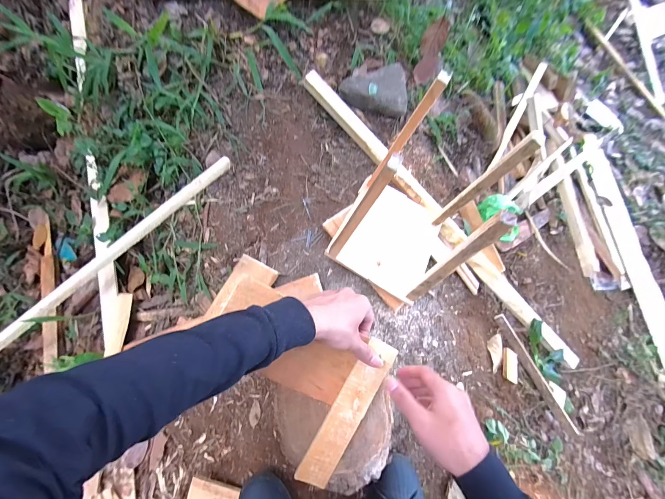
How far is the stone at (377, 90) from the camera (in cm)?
78.2
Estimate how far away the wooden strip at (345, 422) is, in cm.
42.7
